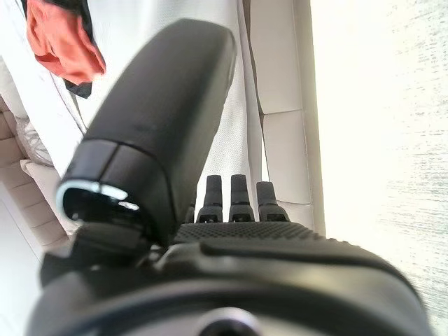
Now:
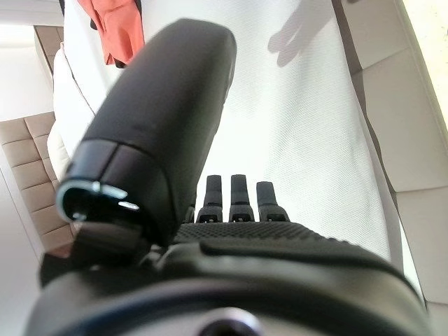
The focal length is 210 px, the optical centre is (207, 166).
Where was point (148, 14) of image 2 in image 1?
out of view
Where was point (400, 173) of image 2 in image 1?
[273, 100]
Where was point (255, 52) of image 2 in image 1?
out of view
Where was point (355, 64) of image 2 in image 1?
out of view
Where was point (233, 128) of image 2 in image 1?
[124, 27]
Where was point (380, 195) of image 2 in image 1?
[248, 114]
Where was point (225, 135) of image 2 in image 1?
[117, 35]
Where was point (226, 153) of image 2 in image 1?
[120, 56]
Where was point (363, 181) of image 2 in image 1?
[234, 99]
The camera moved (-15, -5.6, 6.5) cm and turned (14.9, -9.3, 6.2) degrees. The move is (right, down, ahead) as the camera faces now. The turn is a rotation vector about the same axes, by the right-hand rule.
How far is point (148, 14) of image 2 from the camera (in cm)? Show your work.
In image 1: out of view, so can't triangulate
Depth by eye ≈ 42.5 cm
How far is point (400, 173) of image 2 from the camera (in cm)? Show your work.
In image 1: (273, 100)
Lens distortion: small
Without the rotation = (273, 100) rotated by (-14.9, 9.3, -6.2) degrees = (303, 146)
Parallax in x = 303 - 400 = -97 px
Pixels from centre = 303 - 207 = 96 px
Depth = (focal length · move right - pixels from centre · move ahead) / parallax = (210 · (-15) - 96 · 6.5) / (-97) = (-3150 - 624) / (-97) = -3774 / (-97) = 38.9 cm
